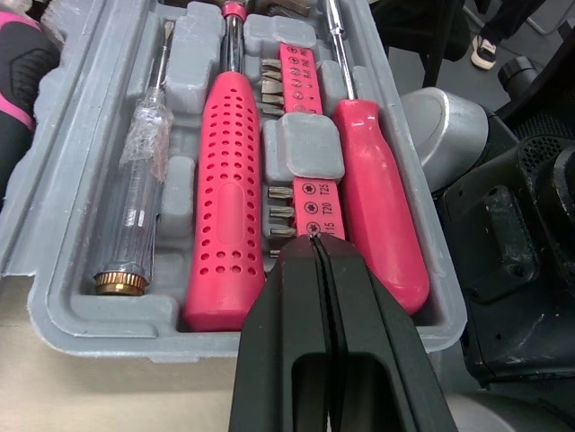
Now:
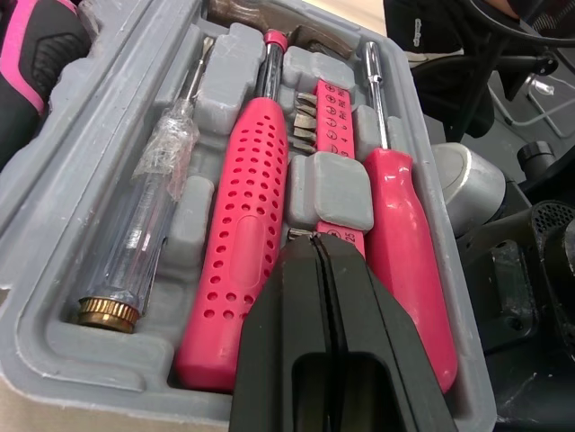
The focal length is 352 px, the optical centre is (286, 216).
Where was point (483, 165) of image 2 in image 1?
[462, 106]
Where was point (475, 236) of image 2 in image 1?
[466, 183]
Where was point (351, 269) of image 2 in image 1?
on the gripper
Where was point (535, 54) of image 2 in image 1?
out of view
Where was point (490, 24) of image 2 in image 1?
out of view
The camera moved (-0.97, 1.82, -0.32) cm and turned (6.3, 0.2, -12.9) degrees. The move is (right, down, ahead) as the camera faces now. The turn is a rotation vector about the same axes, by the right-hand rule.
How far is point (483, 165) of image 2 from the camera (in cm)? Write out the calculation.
Match in image 1: (462, 106)
Lens distortion: small
Without the rotation = (462, 106) rotated by (-6.3, -0.2, 12.9) degrees = (472, 188)
Shift in y = 188 - 165 = 23 px
Pixels from centre = 188 - 216 = -28 px
Depth = (focal length · move down - pixels from centre · move ahead) / shift = (352 · 1.82 - (-28) · (-0.32)) / 23 = (640.64 - 8.96) / 23 = 631.68 / 23 = 27.5 cm
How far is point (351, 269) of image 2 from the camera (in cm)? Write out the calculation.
Match in image 1: it moves with the camera, so can't triangulate
Depth ≈ 7.1 cm
